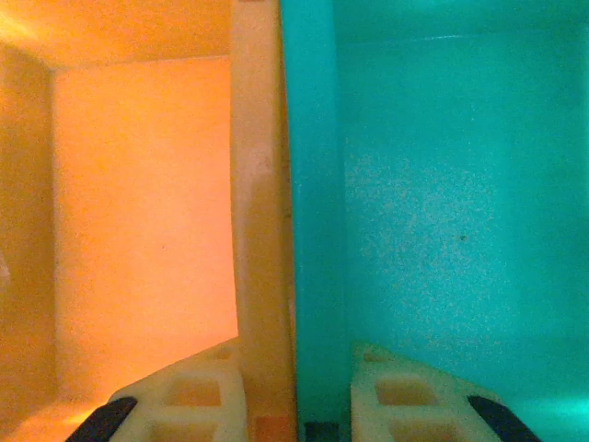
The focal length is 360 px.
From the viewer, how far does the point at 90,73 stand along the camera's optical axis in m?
0.141

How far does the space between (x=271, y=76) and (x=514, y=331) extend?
114 millimetres

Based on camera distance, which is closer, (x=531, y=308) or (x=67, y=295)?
(x=531, y=308)

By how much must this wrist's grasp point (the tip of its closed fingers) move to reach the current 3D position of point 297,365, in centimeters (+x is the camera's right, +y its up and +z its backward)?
(-0.1, 0.9, 2.8)

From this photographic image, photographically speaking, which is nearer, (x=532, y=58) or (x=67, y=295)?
(x=532, y=58)

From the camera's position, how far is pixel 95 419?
56mm

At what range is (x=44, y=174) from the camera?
14.0 centimetres

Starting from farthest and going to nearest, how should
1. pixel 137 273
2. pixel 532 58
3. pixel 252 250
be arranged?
pixel 137 273 > pixel 532 58 > pixel 252 250

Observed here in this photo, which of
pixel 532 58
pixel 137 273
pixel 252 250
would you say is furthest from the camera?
pixel 137 273

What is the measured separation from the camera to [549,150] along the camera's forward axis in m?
0.118

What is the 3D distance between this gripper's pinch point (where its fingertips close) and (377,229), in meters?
0.052

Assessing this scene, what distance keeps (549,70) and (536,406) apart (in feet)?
0.365

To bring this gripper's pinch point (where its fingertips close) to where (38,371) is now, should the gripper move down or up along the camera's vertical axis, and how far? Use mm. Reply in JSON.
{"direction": "down", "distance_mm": 21}

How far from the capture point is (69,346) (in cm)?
14.3

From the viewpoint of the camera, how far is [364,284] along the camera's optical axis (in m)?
0.123

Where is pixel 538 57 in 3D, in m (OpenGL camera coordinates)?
(0.080, 0.055, -0.118)

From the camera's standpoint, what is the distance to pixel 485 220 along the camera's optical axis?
120 millimetres

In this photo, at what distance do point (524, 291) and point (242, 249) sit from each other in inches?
4.05

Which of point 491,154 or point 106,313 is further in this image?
point 106,313

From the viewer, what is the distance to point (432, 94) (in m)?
0.120

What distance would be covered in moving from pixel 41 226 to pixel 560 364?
0.634ft

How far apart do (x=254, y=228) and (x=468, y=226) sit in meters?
0.085

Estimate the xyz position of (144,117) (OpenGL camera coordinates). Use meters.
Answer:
(-0.059, 0.042, -0.139)

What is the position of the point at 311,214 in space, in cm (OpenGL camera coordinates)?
(0.3, 0.2, -6.5)

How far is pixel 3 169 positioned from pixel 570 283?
0.653ft

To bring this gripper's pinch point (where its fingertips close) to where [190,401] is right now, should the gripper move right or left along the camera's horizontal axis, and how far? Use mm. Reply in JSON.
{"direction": "left", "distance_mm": 20}

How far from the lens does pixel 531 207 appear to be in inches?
4.69
